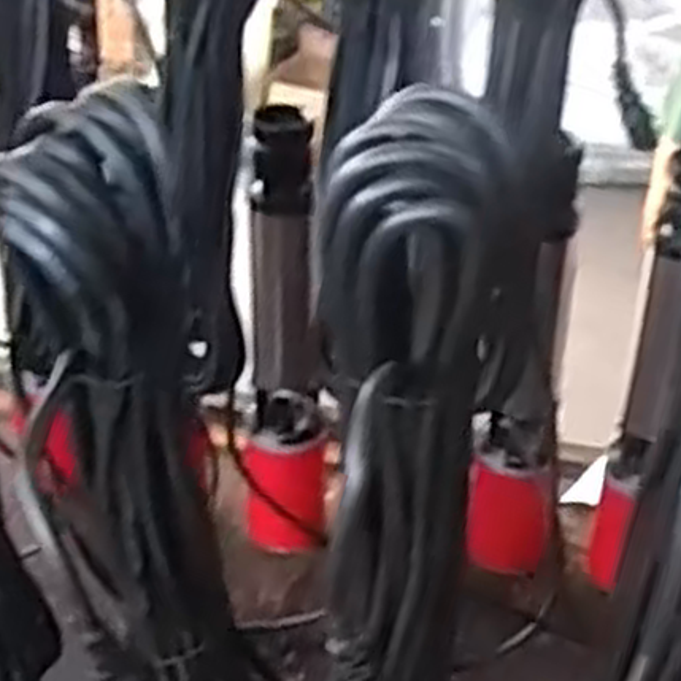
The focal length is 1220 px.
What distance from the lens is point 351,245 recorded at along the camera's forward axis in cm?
38.9

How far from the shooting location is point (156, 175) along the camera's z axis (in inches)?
16.93

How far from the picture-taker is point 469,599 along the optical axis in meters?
1.137

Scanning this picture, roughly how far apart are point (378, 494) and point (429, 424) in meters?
0.050

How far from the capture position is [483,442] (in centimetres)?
108.8

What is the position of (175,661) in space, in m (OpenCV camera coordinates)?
(-0.078, 0.152, 0.571)

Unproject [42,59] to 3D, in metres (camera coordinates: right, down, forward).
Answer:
(-0.185, -0.173, 0.787)

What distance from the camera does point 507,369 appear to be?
0.821m

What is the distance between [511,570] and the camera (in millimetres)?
1122

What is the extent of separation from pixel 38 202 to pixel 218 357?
0.455 meters

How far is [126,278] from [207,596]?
0.201m

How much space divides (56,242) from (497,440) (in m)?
0.719

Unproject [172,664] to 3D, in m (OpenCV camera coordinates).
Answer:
(-0.080, 0.154, 0.571)

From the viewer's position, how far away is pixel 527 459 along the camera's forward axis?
41.90 inches

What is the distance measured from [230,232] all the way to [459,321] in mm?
451

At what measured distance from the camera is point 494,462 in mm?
1086

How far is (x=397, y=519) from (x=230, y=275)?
40.5 centimetres

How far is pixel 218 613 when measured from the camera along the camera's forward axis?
1.889ft
